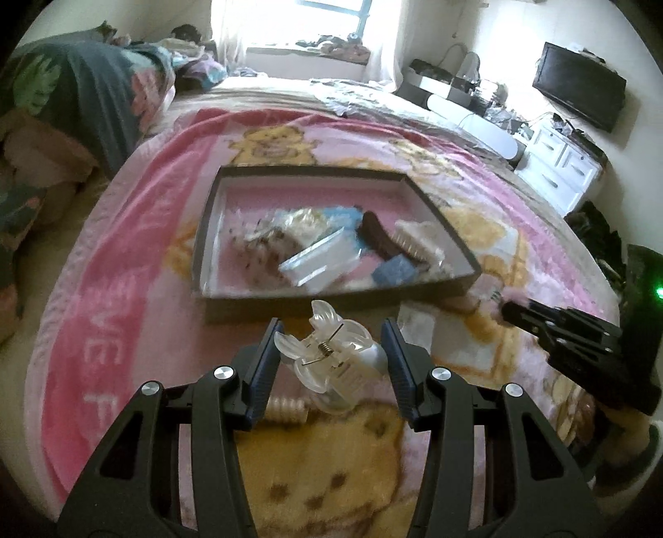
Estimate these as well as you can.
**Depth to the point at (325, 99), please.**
893mm

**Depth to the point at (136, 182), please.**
315mm

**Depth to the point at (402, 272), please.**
251mm

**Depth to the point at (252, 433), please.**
144mm

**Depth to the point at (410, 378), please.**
76mm

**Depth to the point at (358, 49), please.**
2028mm

